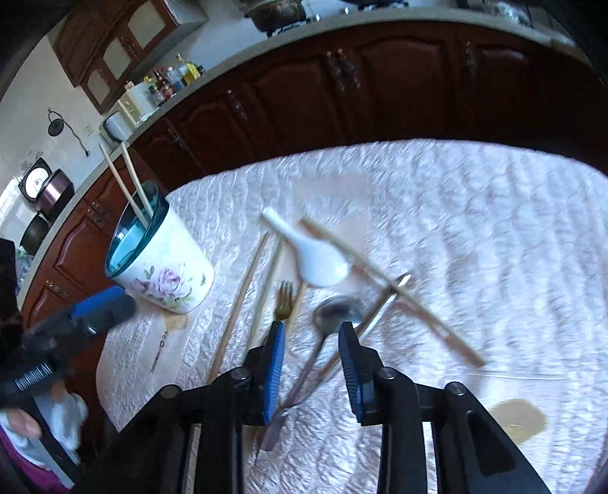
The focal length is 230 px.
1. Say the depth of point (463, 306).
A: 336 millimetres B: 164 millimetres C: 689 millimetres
B
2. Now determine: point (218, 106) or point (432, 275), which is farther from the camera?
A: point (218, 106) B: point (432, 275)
A
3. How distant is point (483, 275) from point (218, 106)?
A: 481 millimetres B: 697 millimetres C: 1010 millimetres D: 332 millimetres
C
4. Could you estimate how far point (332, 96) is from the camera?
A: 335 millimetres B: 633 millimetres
B
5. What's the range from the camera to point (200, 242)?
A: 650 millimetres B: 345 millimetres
B
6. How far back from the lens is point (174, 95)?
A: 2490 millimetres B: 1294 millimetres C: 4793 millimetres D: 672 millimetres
D
